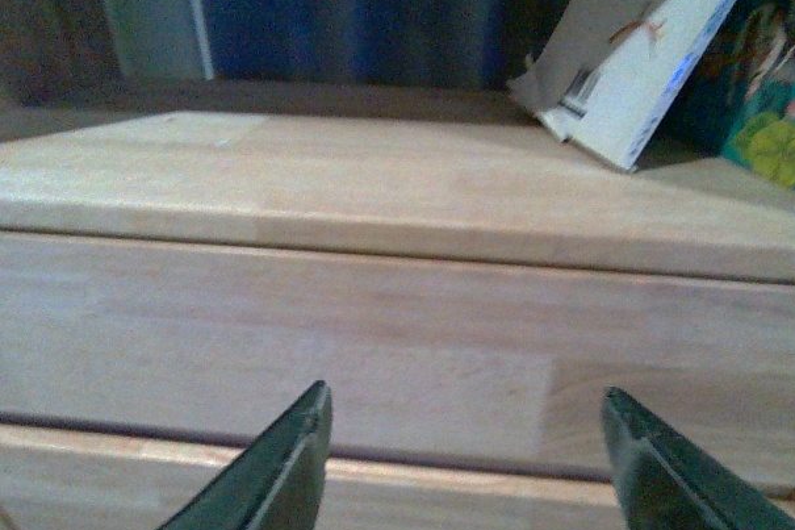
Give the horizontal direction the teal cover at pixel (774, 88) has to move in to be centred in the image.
left
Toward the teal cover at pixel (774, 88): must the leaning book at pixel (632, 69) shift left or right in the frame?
right
